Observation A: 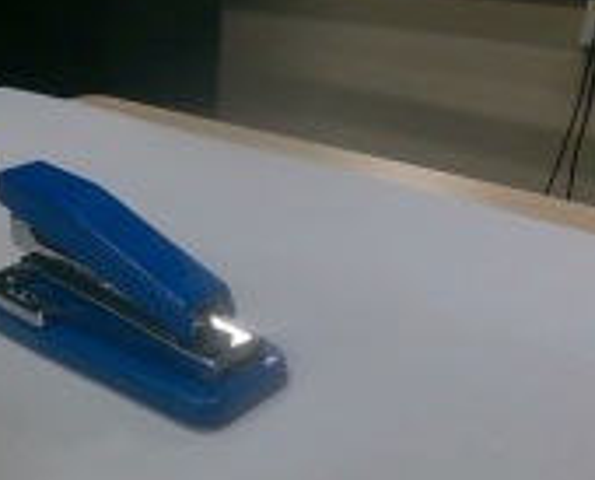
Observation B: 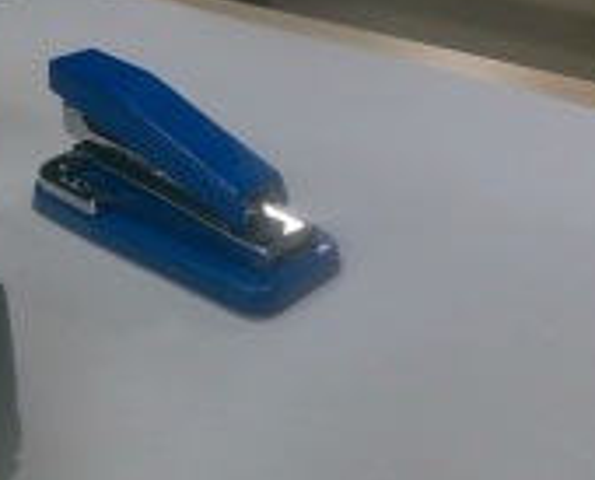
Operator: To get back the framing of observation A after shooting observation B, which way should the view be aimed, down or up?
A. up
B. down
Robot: A.
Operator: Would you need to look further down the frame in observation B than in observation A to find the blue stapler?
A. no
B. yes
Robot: A.
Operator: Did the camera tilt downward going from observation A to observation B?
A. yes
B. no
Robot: A.
